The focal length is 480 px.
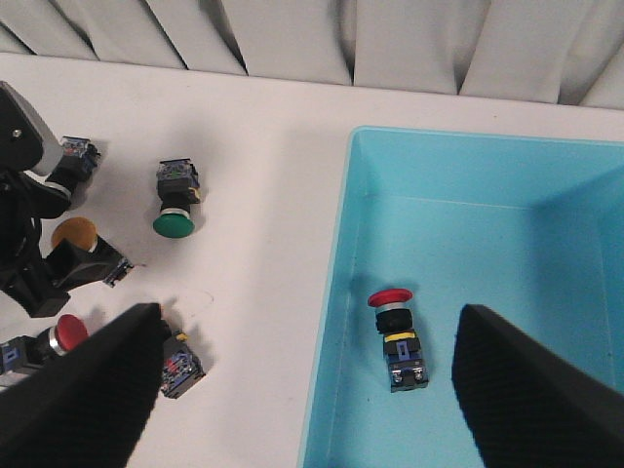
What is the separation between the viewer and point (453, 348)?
0.106m

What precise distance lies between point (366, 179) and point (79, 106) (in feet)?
1.206

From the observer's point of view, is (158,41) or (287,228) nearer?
(287,228)

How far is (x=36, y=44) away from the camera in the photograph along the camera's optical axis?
0.595 meters

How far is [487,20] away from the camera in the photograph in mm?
426

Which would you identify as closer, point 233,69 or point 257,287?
point 257,287

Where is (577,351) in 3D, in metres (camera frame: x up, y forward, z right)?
(-0.106, 0.399, 0.221)

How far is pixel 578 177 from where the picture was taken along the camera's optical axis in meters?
0.406

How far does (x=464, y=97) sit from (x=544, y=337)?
0.265 metres

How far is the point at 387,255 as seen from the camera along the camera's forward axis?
0.454 metres

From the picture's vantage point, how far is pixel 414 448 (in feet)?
1.261

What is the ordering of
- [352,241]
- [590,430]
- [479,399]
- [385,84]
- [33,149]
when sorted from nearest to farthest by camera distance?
[590,430]
[479,399]
[33,149]
[352,241]
[385,84]

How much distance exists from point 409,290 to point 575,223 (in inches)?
6.83

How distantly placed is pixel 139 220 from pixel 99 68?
0.233 metres

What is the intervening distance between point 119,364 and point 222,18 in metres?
0.471

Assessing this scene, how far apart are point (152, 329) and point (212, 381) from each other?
0.354 metres

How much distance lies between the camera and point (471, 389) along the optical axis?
0.324 feet

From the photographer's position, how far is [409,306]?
0.431 m

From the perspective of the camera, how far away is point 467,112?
1.710 feet

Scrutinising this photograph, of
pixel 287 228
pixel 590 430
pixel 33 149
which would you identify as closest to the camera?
pixel 590 430

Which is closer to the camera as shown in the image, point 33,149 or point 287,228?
point 33,149

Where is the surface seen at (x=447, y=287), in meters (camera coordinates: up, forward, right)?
(-0.058, 0.436, 0.125)

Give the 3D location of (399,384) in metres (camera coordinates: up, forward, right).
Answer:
(-0.127, 0.379, 0.071)
